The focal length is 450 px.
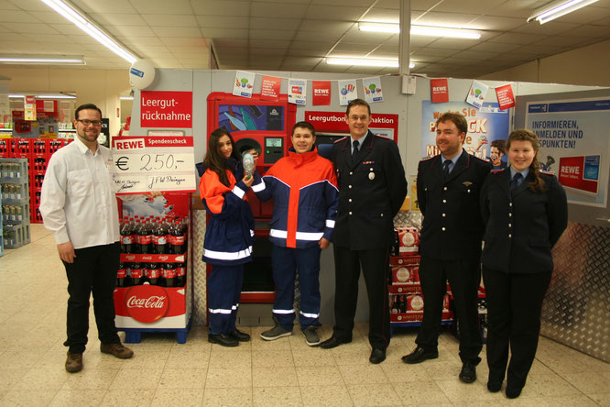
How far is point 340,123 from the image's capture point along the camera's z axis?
400 cm

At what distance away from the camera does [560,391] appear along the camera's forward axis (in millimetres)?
2902

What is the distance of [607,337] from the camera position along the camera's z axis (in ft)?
11.0

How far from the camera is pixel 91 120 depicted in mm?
3002

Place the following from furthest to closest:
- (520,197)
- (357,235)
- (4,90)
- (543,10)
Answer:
1. (4,90)
2. (543,10)
3. (357,235)
4. (520,197)

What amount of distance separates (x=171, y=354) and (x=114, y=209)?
1.15 metres

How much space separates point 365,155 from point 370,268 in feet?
2.68

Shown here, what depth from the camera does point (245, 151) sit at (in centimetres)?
374

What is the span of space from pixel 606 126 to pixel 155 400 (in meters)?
3.71

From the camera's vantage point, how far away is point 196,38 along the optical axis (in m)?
9.29

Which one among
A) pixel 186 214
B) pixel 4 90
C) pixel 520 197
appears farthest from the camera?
pixel 4 90

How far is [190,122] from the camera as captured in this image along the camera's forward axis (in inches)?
151

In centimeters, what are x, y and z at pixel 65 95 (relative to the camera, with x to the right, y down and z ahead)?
(-712, -320, 1334)

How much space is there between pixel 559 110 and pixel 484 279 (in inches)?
70.3

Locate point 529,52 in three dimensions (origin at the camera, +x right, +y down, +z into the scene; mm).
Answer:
(4972, -3332, 9930)

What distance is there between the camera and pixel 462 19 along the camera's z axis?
7.71 metres

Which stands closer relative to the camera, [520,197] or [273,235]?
[520,197]

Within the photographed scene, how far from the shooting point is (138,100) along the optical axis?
3.82 m

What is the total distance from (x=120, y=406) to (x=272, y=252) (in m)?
1.47

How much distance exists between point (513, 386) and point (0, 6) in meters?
9.03

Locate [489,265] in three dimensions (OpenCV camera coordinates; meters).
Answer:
(1.12, 0.38, 2.73)

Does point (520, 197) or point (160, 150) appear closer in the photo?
point (520, 197)

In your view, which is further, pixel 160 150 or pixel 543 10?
pixel 543 10
